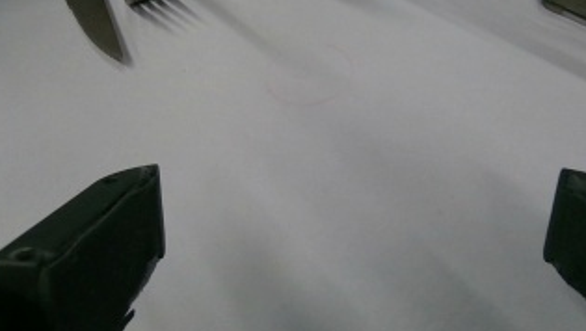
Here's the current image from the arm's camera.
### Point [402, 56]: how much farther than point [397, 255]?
4.9 cm.

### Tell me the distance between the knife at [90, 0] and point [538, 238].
25.8 cm.

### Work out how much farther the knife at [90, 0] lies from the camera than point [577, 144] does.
10.4 cm.

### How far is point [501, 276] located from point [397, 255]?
3.0 cm.

